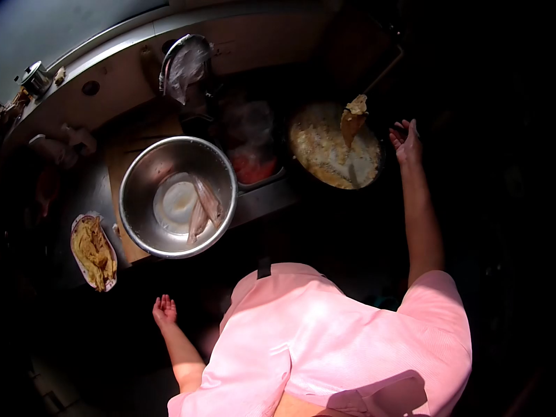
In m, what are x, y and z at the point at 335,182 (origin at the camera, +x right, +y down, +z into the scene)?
(0.183, -0.081, 0.661)

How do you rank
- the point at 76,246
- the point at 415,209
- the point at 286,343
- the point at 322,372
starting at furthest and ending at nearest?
the point at 76,246
the point at 415,209
the point at 286,343
the point at 322,372

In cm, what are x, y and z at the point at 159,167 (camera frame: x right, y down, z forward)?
(-38.5, -13.5, 61.6)

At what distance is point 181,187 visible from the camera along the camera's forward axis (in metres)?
0.65

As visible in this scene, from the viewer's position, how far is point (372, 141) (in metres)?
0.74

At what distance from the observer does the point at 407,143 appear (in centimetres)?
42.0

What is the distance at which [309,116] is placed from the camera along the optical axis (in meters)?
0.70

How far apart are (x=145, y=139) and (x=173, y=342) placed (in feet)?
2.29

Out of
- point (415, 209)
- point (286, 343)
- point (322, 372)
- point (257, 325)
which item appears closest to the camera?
point (322, 372)

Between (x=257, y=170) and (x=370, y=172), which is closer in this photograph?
(x=370, y=172)

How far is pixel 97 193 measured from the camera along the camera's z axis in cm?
61.5

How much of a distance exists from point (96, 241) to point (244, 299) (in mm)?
551

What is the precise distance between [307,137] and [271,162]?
18.0 centimetres

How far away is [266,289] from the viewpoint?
15.59 inches

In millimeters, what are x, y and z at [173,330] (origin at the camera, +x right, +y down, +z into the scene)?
(-299, 364, 502)

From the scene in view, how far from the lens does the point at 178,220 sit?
0.62m

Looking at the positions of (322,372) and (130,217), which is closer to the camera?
(322,372)

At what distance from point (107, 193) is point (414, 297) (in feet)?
3.00

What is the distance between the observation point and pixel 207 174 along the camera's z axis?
65.8 cm

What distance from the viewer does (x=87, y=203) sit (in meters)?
0.68

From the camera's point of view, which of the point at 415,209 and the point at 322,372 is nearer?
the point at 322,372

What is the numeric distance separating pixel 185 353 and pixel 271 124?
79.6cm

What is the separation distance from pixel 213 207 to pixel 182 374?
1.595 ft
